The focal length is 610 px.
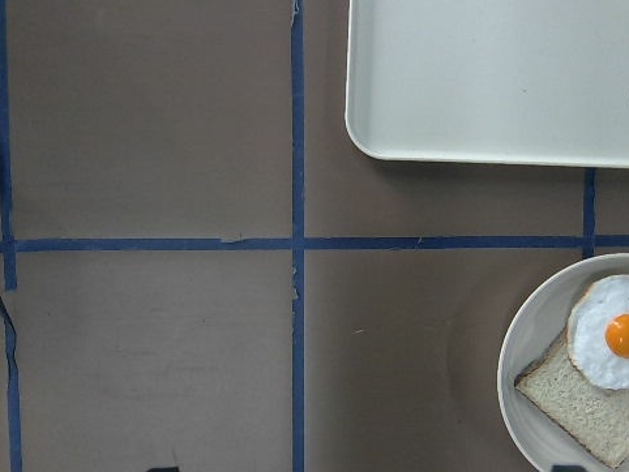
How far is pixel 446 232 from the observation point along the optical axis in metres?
0.504

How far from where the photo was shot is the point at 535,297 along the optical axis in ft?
1.573

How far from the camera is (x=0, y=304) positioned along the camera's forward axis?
1.656 ft

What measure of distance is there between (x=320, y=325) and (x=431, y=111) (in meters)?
0.199

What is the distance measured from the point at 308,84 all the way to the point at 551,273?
0.255 metres

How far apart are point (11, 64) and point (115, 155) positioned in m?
0.112

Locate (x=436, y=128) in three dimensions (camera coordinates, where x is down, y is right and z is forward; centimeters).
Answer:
(-8.8, 10.0, 50.0)

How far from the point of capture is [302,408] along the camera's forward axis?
0.507m

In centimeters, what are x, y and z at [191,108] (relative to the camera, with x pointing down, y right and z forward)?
(-10.4, -10.1, 50.2)

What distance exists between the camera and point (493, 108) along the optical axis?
0.500 m

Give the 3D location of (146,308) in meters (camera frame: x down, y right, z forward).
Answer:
(0.061, -0.141, 0.505)

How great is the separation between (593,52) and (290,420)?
393 mm

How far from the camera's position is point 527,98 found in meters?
0.500

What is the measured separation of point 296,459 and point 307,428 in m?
0.029

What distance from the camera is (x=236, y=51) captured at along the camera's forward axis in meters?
0.501

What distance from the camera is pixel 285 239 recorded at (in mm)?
504

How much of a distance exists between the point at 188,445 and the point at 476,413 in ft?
0.810

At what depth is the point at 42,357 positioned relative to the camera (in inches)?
19.92
